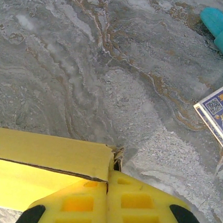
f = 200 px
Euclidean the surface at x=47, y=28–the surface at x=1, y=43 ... 0.066m
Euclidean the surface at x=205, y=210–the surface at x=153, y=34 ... 0.209m
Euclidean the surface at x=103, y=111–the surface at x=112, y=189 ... 0.168m
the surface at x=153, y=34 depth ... 0.251m
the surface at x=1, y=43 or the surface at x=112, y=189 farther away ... the surface at x=1, y=43
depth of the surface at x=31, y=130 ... 0.243m
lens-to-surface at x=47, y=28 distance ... 0.263m
